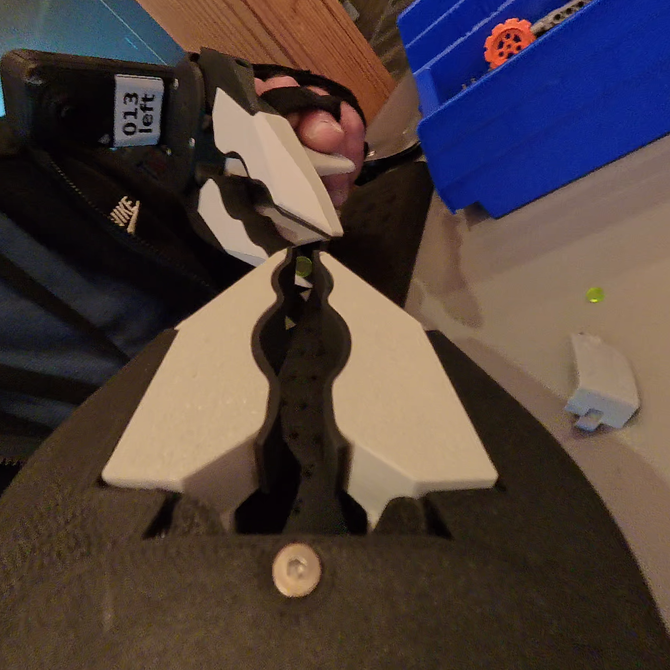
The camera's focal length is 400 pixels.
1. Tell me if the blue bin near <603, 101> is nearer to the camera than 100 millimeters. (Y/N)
N
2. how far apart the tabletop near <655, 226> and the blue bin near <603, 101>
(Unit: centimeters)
Straight-line distance, the tabletop near <655, 226> to the blue bin near <603, 101>: 7.2 centimeters.
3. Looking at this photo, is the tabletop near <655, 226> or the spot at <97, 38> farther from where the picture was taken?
Between the spot at <97, 38> and the tabletop near <655, 226>, the one that lies farther from the camera is the spot at <97, 38>.
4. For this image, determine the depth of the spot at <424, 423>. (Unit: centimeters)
Seen from the camera, the spot at <424, 423> lies at a depth of 7.6 centimeters.
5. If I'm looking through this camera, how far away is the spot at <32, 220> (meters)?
Looking through the camera, the spot at <32, 220> is about 0.289 meters away.
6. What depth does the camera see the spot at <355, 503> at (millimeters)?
The distance from the camera to the spot at <355, 503> is 250 millimeters.
